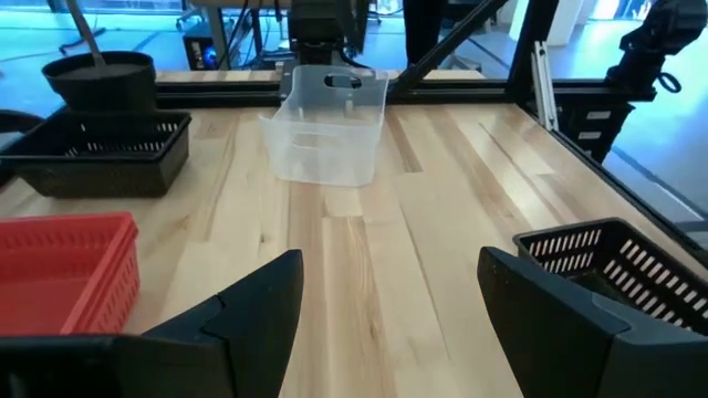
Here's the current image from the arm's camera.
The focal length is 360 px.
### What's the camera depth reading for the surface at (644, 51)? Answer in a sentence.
The surface at (644, 51) is at a depth of 646 mm.

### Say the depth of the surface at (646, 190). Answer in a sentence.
From the lens, the surface at (646, 190) is about 1979 mm away.

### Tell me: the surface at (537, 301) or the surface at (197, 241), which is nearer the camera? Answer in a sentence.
Of the surface at (537, 301) and the surface at (197, 241), the one in front from the camera's view is the surface at (537, 301).

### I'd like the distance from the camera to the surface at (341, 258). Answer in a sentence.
The surface at (341, 258) is at a depth of 337 mm.

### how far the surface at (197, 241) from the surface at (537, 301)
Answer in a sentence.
distance from the surface at (197, 241) to the surface at (537, 301) is roughly 332 mm

